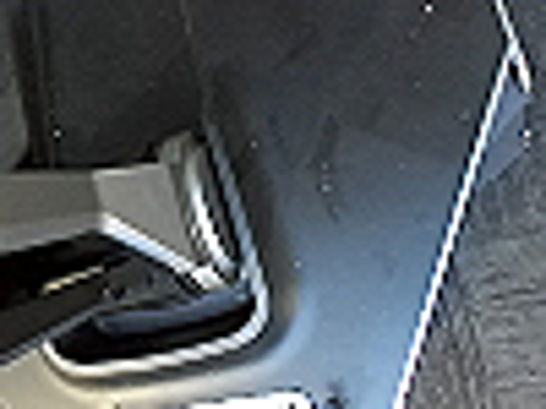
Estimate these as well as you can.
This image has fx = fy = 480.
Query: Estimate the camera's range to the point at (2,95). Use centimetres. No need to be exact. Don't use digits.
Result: forty-six centimetres
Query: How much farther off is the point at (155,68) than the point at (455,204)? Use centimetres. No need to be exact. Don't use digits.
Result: eight centimetres
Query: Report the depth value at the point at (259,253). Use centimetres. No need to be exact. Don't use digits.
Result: forty-one centimetres
